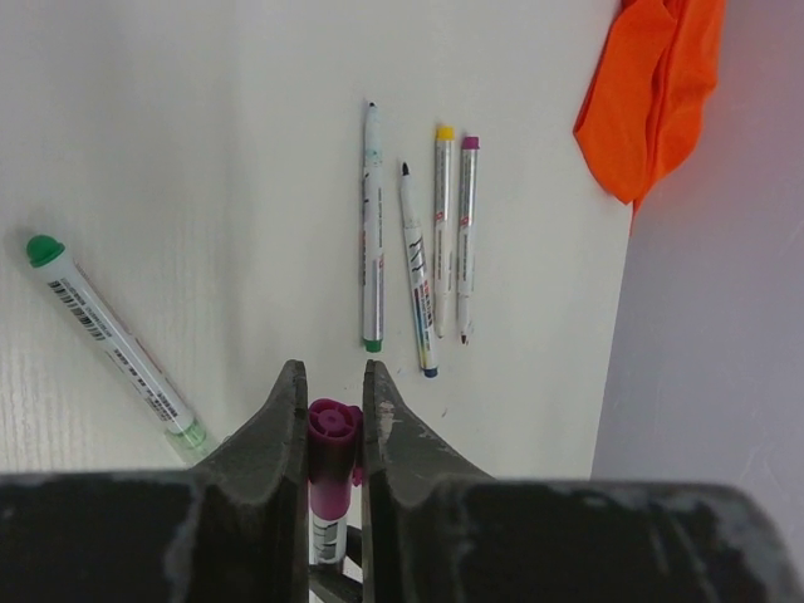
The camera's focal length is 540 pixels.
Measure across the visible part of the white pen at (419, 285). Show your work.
Actual span ≈ 13.5 cm
Endpoints: (405, 163), (430, 377)
Apparent span = √((430 − 405)² + (377 − 163)²) = 215 px
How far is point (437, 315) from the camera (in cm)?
34.6
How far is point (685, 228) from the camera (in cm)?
61.9
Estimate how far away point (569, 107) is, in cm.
42.9
